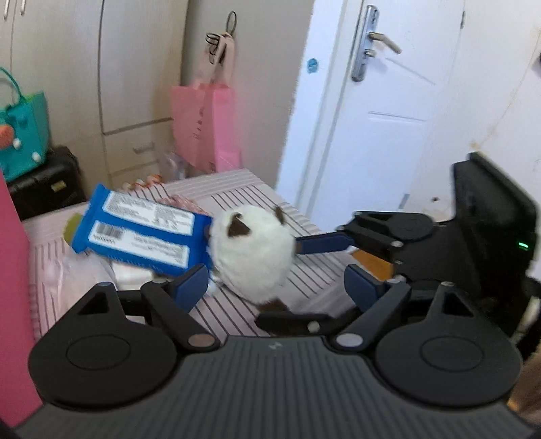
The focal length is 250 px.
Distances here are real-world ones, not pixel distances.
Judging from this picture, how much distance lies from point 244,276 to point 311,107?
0.472 m

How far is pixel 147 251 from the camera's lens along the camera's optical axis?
19.3cm

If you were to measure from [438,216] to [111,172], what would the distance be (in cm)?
164.5

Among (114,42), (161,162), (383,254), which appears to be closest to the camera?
(383,254)

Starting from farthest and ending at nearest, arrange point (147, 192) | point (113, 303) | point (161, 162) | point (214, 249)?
point (161, 162), point (147, 192), point (214, 249), point (113, 303)

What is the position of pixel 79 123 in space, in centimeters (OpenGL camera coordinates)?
(-71.4, 31.4, -68.3)

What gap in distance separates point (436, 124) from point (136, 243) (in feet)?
4.399

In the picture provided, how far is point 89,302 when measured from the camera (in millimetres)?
71

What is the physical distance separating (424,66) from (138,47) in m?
1.068

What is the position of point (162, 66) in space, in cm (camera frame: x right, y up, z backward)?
(-44.0, 56.2, -81.2)

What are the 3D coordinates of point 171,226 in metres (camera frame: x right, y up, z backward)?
(-0.096, -0.017, -0.224)

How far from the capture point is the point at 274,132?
59.6 centimetres

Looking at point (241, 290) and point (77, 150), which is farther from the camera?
point (77, 150)

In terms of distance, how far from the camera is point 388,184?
3.416ft

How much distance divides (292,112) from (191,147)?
39.9cm

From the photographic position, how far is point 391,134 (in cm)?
82.5

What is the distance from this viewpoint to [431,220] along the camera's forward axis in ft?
0.597

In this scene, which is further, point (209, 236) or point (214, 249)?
point (209, 236)

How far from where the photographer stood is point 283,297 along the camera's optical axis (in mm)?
232

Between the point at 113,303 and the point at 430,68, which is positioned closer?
the point at 113,303

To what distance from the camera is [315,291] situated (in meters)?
0.243

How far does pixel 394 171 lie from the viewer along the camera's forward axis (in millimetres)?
1006

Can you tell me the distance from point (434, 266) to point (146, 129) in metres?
1.074
